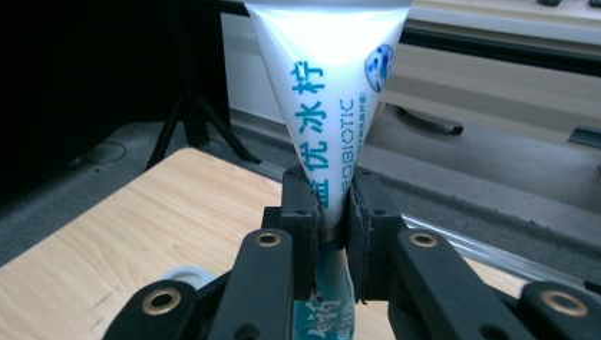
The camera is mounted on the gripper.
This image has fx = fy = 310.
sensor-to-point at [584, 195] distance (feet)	4.6
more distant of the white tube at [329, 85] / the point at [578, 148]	point at [578, 148]
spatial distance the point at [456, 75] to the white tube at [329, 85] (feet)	4.2
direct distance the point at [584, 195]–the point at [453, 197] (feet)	2.0
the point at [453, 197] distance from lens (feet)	4.5
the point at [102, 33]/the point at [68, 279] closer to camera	point at [68, 279]
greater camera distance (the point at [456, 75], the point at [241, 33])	point at [241, 33]
